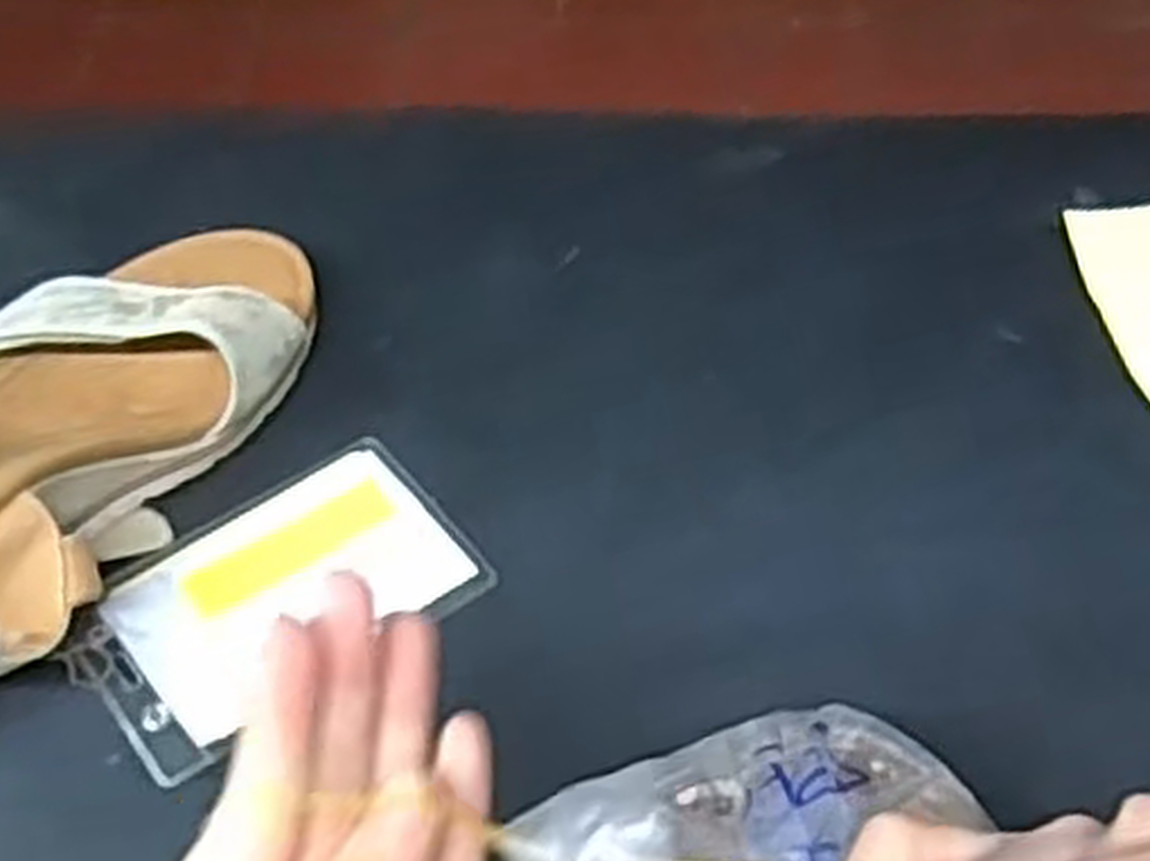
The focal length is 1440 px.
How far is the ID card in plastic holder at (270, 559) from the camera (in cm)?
48.6
